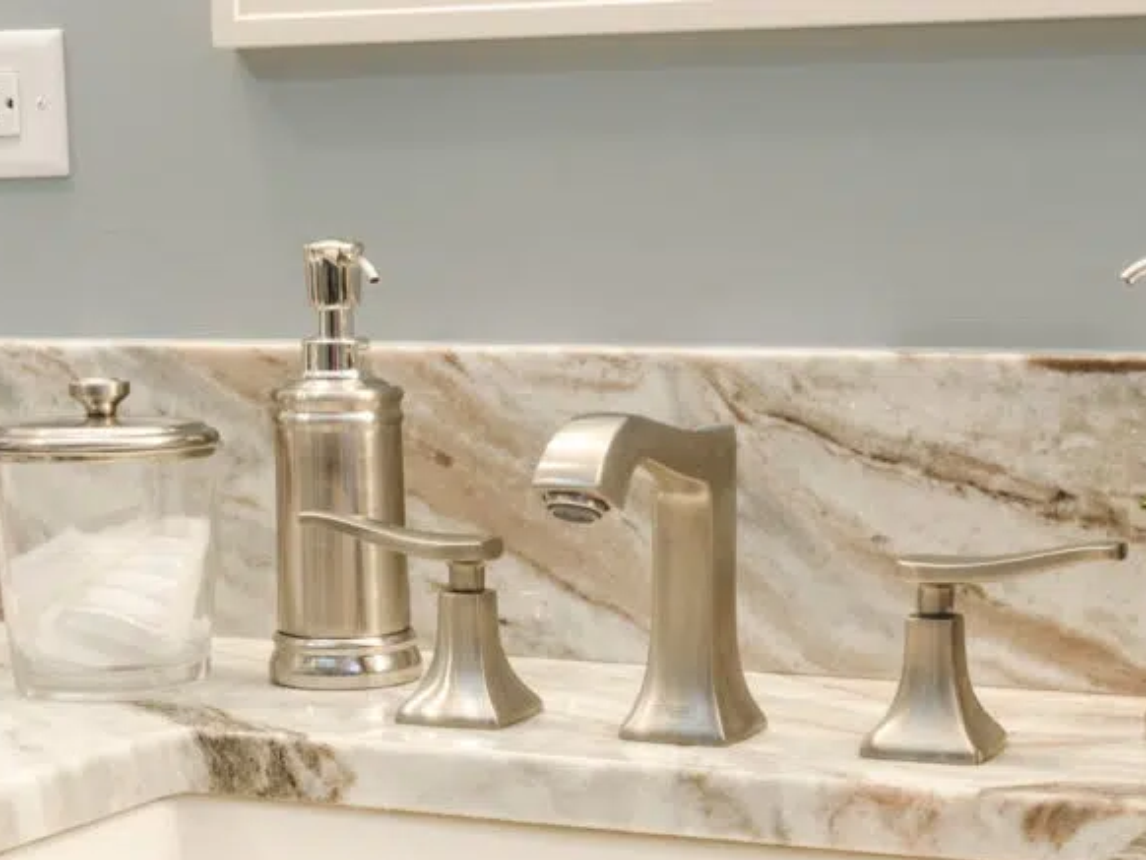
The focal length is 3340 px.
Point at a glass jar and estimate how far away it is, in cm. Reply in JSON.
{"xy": [103, 546], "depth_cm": 141.8}
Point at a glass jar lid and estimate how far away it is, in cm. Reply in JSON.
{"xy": [105, 431], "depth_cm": 140.0}
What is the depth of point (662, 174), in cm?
145.9
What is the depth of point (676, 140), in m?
1.454
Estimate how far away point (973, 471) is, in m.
1.396
